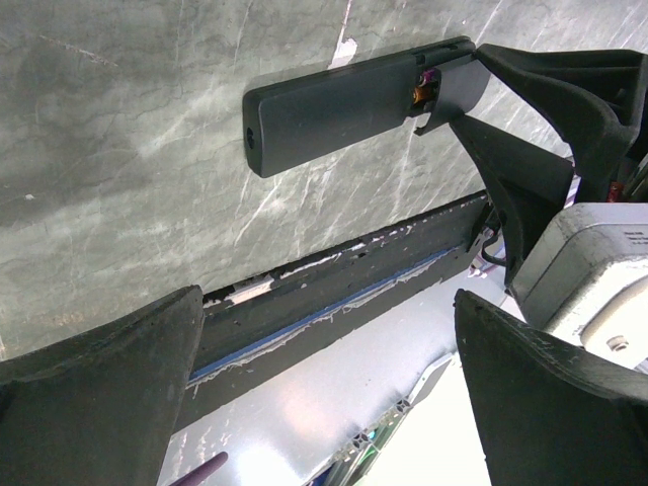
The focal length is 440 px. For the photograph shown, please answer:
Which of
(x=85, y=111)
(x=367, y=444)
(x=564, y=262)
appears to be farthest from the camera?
(x=367, y=444)

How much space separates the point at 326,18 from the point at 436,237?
10.77 inches

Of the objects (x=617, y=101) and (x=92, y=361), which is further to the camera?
(x=617, y=101)

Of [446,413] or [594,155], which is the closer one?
[594,155]

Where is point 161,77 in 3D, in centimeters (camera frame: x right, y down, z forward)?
(-5.5, -5.6, 15.1)

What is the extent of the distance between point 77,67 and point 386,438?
0.864 m

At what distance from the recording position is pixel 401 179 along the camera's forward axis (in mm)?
303

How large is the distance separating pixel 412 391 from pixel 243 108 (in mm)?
756

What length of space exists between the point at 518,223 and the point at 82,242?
0.187 metres

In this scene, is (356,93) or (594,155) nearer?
(594,155)

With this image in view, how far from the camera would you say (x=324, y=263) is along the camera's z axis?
304 millimetres

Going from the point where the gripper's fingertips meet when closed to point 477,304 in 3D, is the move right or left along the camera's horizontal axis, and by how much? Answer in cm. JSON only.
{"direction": "right", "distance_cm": 4.4}

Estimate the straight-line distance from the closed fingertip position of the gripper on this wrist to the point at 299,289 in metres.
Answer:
0.155

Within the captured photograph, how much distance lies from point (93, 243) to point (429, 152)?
0.221 m

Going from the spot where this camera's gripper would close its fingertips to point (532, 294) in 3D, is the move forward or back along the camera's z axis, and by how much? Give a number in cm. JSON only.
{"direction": "back", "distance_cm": 1.9}

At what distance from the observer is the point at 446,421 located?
98.5cm

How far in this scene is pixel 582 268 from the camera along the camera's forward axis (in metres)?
0.109

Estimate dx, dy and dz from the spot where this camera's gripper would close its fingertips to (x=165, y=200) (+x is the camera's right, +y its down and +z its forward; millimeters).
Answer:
(-66, -36, 35)

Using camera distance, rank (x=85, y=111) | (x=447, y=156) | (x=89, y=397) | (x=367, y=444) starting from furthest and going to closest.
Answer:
(x=367, y=444) > (x=447, y=156) > (x=85, y=111) > (x=89, y=397)

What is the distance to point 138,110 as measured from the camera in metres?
0.153

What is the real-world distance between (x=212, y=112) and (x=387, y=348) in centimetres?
42.8

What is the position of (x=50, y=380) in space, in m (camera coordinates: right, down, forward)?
(-0.046, 0.023, 0.075)

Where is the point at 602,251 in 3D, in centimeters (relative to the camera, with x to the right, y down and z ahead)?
(7.0, 0.2, 10.6)

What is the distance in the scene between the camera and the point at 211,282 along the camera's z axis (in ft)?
0.781

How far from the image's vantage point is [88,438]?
0.086m

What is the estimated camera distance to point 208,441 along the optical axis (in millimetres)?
349

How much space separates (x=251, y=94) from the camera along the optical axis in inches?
6.87
